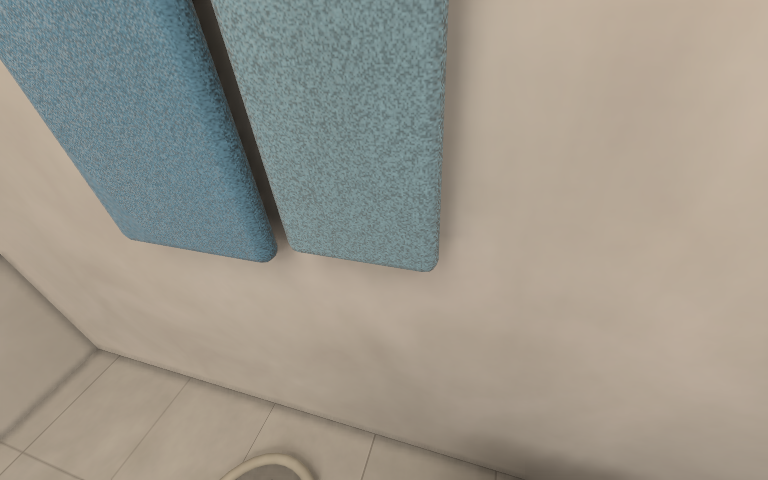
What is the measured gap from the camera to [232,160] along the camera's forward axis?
54.3 centimetres

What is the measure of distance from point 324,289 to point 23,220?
1.063m

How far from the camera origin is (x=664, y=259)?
1.705 feet

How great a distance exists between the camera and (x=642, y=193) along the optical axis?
1.541 feet

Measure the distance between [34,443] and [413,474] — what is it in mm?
1543

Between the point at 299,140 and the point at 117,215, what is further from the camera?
the point at 117,215

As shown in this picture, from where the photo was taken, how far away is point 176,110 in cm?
49.7

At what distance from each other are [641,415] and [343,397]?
0.860 metres

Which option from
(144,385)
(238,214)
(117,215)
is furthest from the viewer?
(144,385)

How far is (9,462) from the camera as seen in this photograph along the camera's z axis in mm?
1329

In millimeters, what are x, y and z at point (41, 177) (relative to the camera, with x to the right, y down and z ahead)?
(-913, -167, 900)

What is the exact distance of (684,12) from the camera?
0.348 meters

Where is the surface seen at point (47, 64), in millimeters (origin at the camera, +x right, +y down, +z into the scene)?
(-515, -269, 517)

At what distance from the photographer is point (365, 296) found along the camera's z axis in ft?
2.623

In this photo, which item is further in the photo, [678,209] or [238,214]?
[238,214]

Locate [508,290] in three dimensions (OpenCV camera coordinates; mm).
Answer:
(241, 98, 654)

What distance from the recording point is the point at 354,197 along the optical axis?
0.498 meters

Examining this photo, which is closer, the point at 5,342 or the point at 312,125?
the point at 312,125

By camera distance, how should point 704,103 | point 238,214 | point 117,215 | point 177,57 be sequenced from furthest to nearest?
point 117,215, point 238,214, point 177,57, point 704,103

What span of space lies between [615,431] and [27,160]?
163.9 centimetres

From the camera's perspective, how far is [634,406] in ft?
2.475

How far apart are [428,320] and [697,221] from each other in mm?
505

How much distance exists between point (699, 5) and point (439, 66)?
26.5 centimetres
